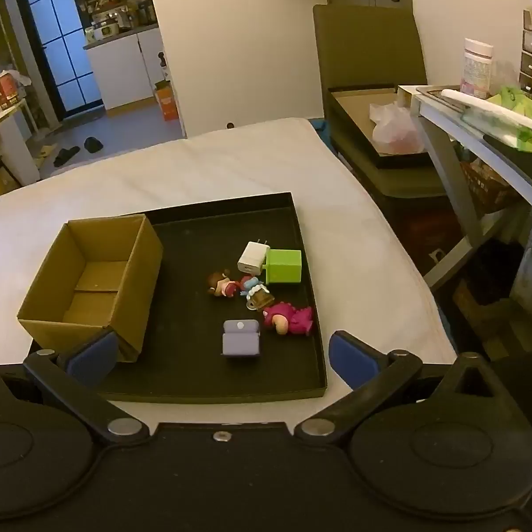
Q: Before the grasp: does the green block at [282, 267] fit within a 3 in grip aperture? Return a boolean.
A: true
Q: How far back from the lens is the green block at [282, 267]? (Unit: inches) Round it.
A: approximately 17 in
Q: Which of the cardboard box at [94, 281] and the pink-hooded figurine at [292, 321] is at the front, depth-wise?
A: the pink-hooded figurine
